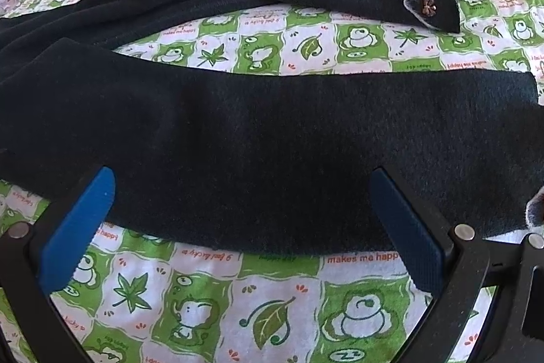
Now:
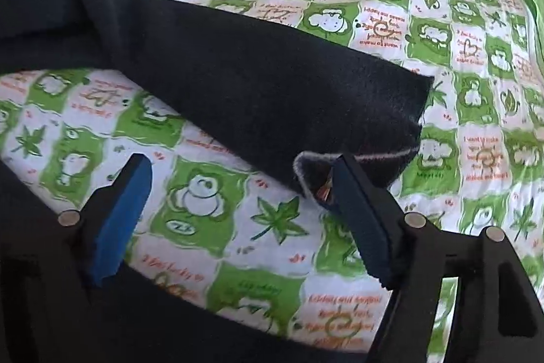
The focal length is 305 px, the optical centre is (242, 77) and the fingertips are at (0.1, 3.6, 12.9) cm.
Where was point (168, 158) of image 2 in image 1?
[331, 27]
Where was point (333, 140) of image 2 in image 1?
out of view
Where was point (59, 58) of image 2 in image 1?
[217, 5]
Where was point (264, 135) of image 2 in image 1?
out of view
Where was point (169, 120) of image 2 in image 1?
[319, 15]
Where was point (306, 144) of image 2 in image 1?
out of view
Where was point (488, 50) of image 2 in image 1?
out of view
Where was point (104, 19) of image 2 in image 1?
out of view
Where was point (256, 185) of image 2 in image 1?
[387, 27]
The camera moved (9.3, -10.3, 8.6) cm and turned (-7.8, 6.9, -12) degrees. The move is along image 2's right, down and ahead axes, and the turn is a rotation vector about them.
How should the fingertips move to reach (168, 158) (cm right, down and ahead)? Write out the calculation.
In image 1: (331, 27)
Lens distortion: small
Corrected for the turn = (331, 27) rotated by (7.8, -6.9, 12) degrees = (307, 2)
Parallax in y = 2 - 158 = -156 px
Pixels from centre = 2 - 77 = -75 px
Depth = (focal length * move down - pixels from centre * move ahead) / parallax = (305 * (-10.3) - (-75) * 8.6) / (-156) = (-3141.5 - (-645)) / (-156) = -2496.5 / (-156) = 16.0 cm
Right of the camera ≈ -4.0 cm
Down from the camera ≈ 4.5 cm
From the fingertips = (right, down, depth) - fingertips = (-4.0, 4.5, 16.0) - (0.1, 3.6, 12.9) = (-4.1, 0.9, 3.1) cm
If I closed now, would that point be between the fingertips? no
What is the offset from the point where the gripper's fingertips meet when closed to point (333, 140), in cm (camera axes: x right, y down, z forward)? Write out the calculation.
In image 1: out of view, so can't triangulate
Depth by eye ≈ 13.8 cm
Right of the camera ≈ 4.3 cm
Down from the camera ≈ 3.0 cm
From the fingertips = (right, down, depth) - fingertips = (4.3, 3.0, 13.8) - (0.1, 3.6, 12.9) = (4.2, -0.6, 0.9) cm
If I closed now, would that point be between the fingertips? maybe
